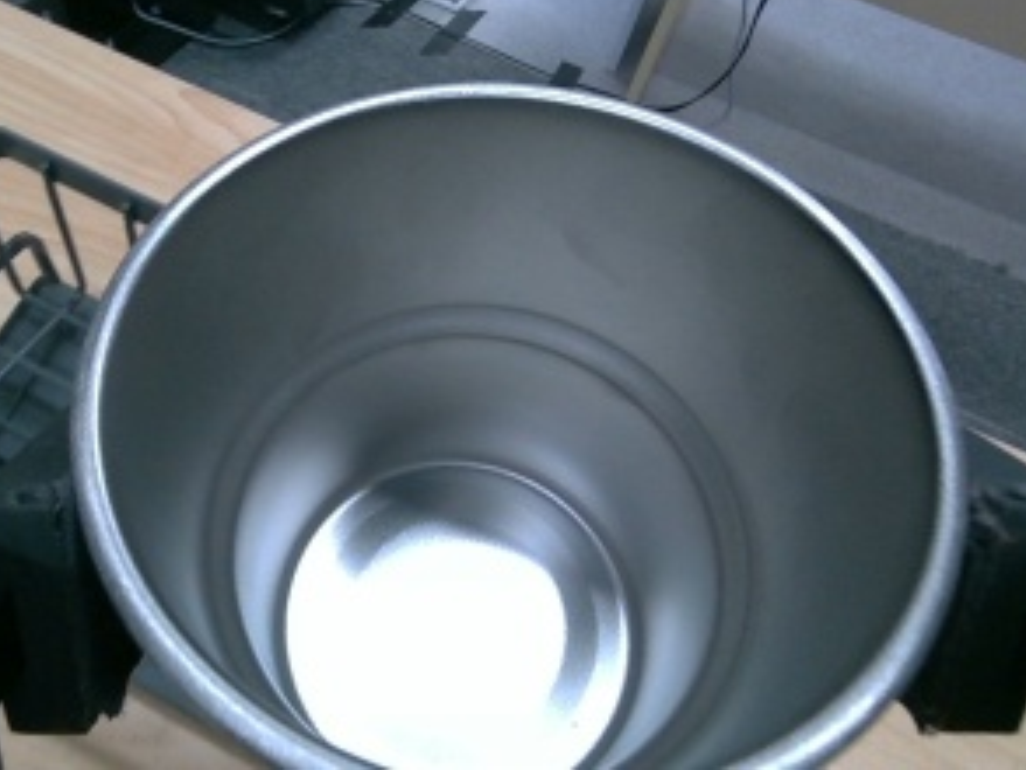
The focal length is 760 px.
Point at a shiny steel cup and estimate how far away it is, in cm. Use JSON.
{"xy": [516, 428], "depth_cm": 11.1}
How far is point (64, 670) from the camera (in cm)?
6.9
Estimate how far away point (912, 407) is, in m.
0.06
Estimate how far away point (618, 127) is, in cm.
7.7
